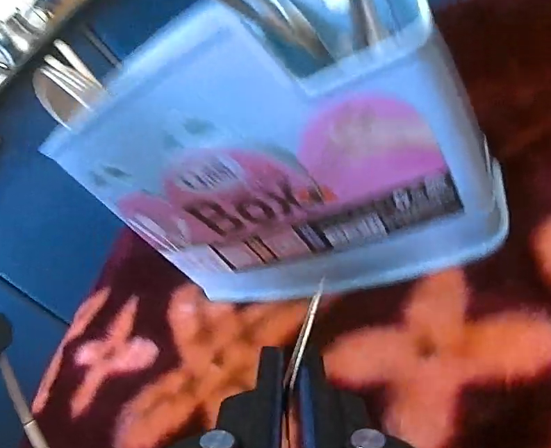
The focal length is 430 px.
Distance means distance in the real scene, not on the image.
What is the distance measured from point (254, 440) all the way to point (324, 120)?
4.11 inches

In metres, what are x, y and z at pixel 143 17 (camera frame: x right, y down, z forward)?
(-0.216, -0.340, 0.616)

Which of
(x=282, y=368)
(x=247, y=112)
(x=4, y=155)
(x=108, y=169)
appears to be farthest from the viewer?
(x=4, y=155)

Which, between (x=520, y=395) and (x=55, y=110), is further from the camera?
(x=55, y=110)

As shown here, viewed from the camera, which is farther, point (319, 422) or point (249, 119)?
point (249, 119)

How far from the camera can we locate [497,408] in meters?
0.124

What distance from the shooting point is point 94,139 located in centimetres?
17.8

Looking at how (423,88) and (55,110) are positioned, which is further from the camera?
(55,110)

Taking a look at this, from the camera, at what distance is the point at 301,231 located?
0.190 meters

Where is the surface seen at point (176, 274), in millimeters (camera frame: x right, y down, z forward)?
(-76, 38, 317)

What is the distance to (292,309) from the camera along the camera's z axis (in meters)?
0.220

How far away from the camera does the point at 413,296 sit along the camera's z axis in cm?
18.2

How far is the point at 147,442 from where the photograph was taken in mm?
210

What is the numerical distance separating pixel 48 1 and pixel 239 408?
885 millimetres

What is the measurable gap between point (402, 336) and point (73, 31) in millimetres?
642

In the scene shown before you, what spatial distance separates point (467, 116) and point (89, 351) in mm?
318

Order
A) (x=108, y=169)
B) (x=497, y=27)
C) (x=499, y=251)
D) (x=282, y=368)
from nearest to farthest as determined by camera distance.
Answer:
1. (x=282, y=368)
2. (x=499, y=251)
3. (x=108, y=169)
4. (x=497, y=27)

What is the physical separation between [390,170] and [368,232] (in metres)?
0.035

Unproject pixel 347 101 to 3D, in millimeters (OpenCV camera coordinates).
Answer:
(24, -41, 137)

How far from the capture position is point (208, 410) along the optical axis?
0.666ft

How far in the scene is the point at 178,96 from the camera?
0.482 ft

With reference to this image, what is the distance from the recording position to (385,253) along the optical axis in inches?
7.45

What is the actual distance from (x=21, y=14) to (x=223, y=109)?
3.328 ft
